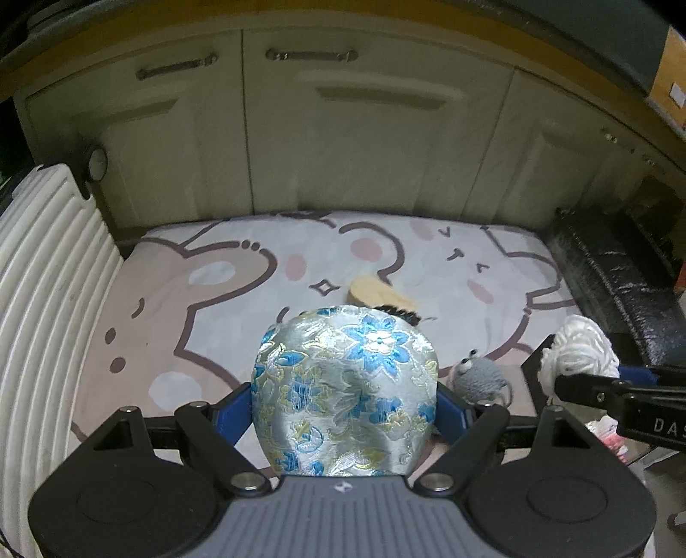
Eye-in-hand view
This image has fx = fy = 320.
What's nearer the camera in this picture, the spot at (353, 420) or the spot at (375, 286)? The spot at (353, 420)
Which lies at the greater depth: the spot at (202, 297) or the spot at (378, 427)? The spot at (202, 297)
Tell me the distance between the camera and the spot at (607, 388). 123 mm
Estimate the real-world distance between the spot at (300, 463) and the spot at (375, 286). 286 mm
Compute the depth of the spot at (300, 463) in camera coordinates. 112 mm
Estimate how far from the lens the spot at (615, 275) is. 378 mm
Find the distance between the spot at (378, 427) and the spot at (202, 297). 328 mm
